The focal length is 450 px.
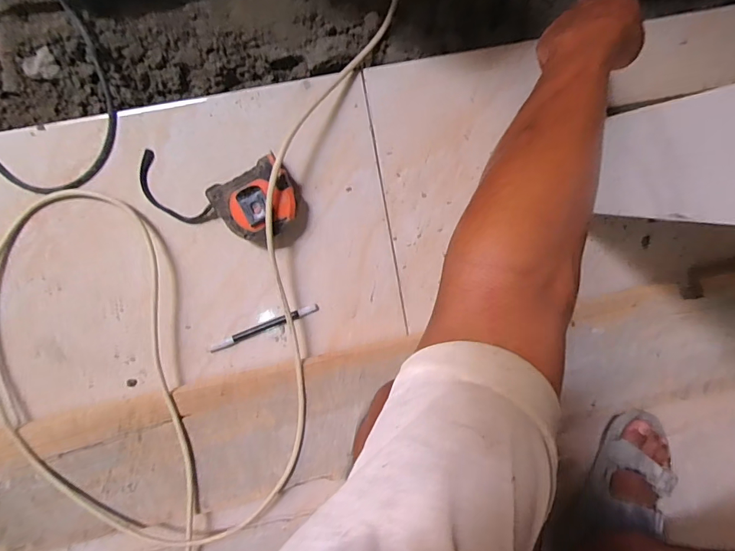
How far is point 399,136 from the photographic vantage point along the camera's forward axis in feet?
1.773

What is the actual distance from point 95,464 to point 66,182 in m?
0.353

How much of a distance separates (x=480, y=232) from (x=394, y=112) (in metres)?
0.340

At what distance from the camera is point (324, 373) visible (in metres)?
0.576

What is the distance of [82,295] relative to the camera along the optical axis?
1.844ft

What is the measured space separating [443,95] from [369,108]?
0.089m

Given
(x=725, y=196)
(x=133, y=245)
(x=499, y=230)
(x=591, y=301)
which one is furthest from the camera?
(x=591, y=301)

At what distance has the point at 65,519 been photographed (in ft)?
1.986

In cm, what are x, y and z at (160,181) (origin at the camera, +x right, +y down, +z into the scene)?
(-24.0, -10.8, 52.6)

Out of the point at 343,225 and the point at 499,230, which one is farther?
the point at 343,225

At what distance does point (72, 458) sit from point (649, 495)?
2.464 ft

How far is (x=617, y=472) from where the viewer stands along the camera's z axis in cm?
60.6

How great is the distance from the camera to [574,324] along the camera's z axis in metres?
0.586

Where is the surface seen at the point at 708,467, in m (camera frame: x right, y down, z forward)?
(0.493, 0.277, 0.655)

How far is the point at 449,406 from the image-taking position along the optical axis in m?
0.197

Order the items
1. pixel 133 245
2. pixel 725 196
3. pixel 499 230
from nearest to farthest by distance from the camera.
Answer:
pixel 499 230 < pixel 725 196 < pixel 133 245

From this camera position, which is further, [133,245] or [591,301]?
[591,301]

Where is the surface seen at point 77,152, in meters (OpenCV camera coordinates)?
(-0.327, -0.139, 0.511)

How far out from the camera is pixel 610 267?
0.597m

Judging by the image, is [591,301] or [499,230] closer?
[499,230]

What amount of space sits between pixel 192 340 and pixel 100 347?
0.383 ft

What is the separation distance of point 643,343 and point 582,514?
0.824 ft

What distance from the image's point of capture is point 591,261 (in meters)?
0.592
